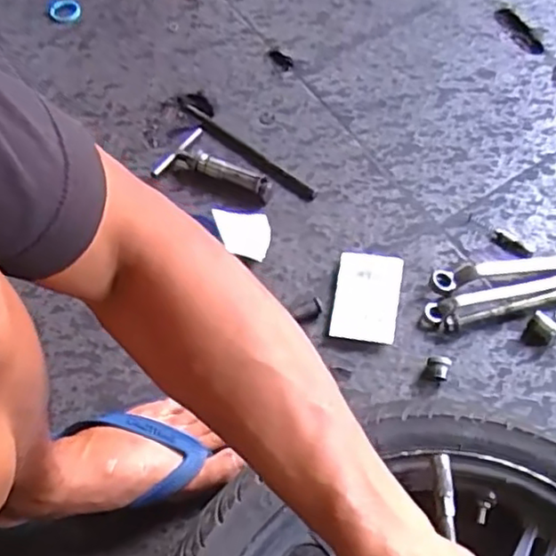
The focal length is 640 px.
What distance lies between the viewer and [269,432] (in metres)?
0.34

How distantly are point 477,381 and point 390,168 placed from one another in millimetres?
288

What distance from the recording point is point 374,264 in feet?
2.30

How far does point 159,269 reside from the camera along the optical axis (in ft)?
1.09

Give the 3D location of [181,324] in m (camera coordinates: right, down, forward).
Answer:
(-0.049, 0.025, 0.336)

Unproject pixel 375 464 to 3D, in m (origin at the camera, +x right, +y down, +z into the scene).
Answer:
(0.057, 0.110, 0.358)

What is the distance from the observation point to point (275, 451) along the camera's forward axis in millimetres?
342

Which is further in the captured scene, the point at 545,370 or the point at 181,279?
the point at 545,370

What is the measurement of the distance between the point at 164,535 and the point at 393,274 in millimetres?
357

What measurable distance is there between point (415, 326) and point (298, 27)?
48.3cm

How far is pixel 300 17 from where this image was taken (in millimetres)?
941

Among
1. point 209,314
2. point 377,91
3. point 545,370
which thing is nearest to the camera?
point 209,314

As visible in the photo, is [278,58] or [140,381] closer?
[140,381]

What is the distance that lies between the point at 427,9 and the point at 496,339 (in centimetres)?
51.0

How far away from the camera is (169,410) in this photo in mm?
610

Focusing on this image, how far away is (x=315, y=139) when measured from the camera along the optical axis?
82.6 cm

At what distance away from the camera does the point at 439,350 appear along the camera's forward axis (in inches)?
25.86

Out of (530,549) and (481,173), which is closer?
(530,549)

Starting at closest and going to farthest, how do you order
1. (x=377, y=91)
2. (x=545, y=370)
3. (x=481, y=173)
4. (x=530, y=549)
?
(x=530, y=549) → (x=545, y=370) → (x=481, y=173) → (x=377, y=91)

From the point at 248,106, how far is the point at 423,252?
0.31m

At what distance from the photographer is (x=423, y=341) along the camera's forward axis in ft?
2.18

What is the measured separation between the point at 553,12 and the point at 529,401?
0.58 metres

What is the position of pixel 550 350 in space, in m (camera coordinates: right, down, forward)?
(0.289, 0.077, 0.645)
